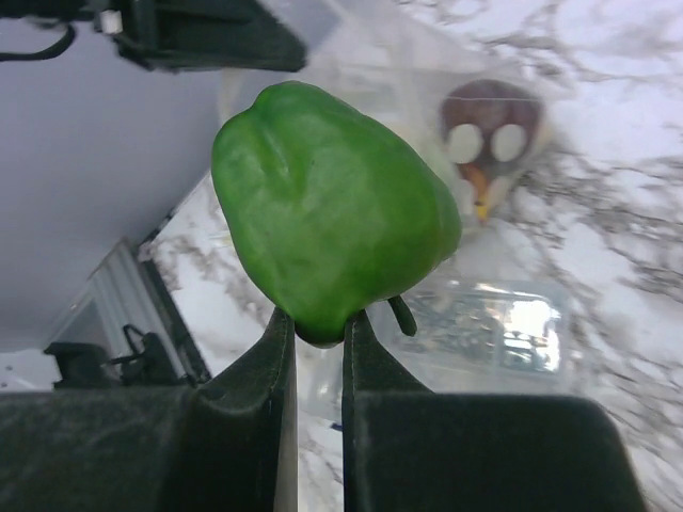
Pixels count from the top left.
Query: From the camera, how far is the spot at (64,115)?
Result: 51.5 centimeters
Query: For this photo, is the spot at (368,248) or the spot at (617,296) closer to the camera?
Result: the spot at (368,248)
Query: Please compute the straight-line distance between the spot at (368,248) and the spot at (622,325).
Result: 28.9 centimeters
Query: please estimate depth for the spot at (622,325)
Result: 31.4 centimeters
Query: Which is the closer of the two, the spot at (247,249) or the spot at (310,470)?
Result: the spot at (247,249)
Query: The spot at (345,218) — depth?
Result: 11.9 centimeters
